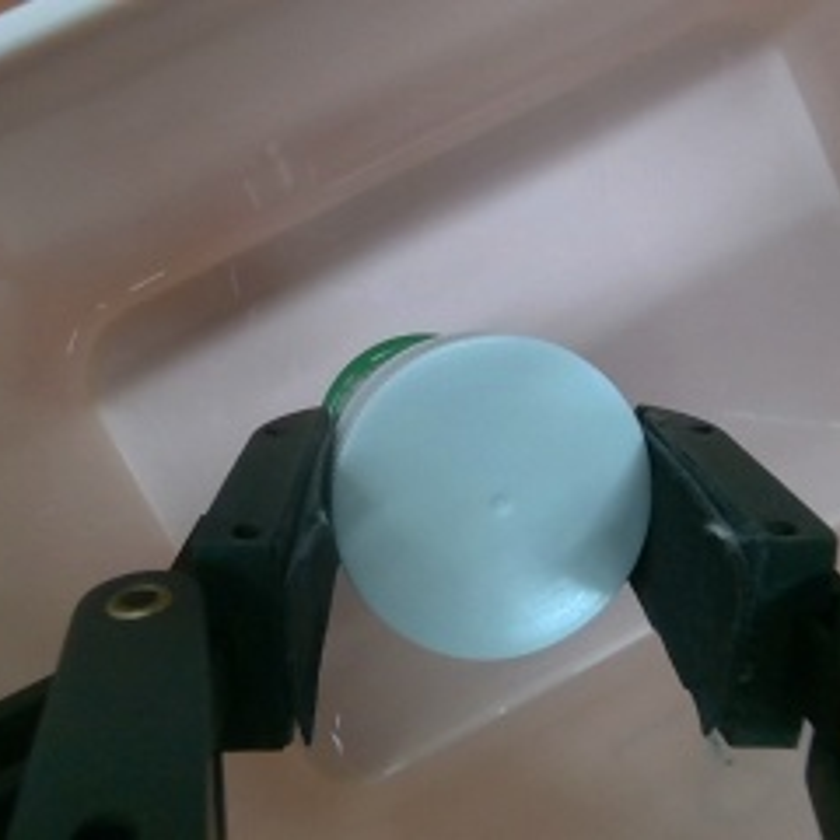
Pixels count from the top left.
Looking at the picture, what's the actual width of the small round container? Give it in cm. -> 3.9 centimetres
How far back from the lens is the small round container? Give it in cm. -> 9.3 centimetres
